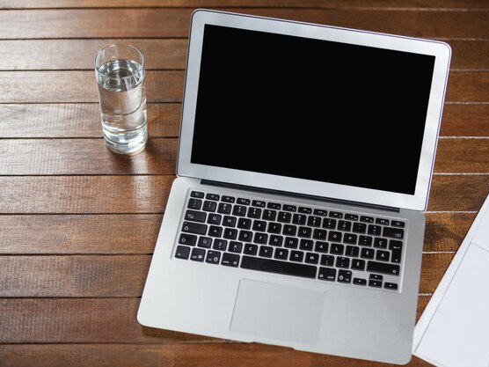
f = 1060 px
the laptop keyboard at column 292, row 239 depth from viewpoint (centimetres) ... 130
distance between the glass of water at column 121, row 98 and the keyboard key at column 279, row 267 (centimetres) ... 29
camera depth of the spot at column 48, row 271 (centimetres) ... 130
